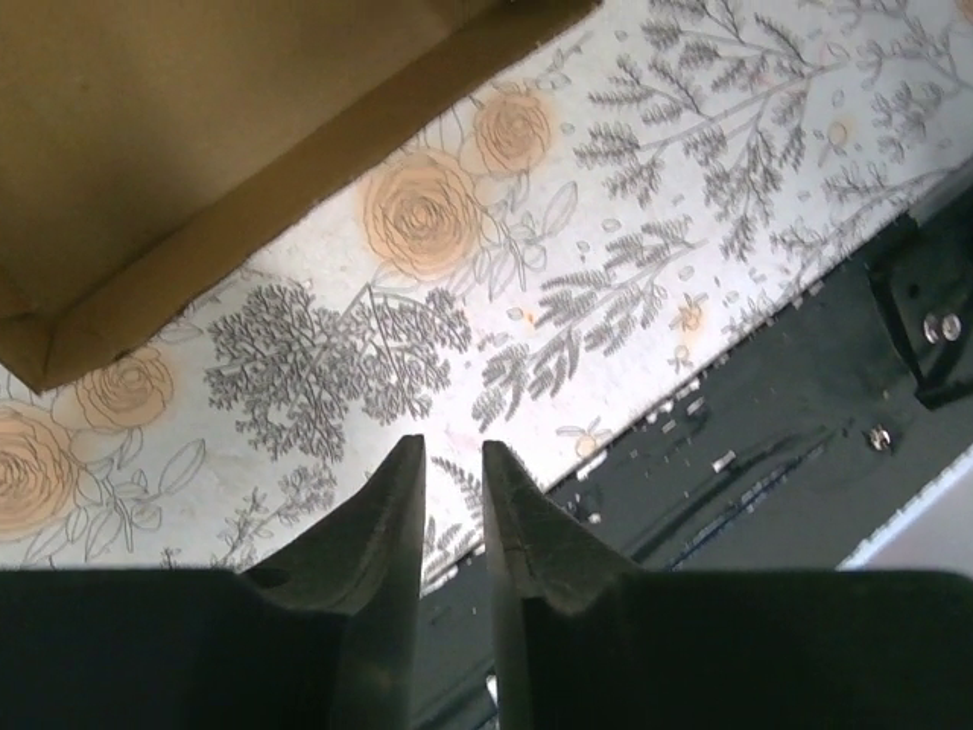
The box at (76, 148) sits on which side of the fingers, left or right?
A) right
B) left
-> B
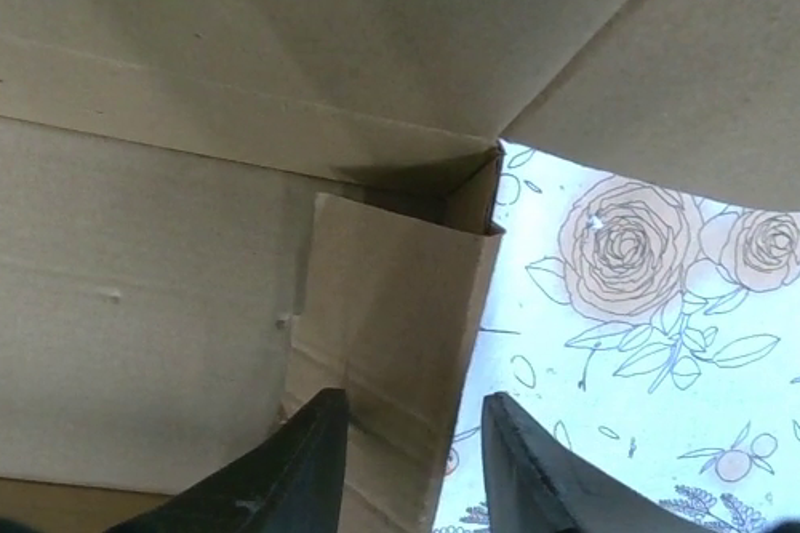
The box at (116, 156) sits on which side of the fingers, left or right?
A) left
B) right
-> A
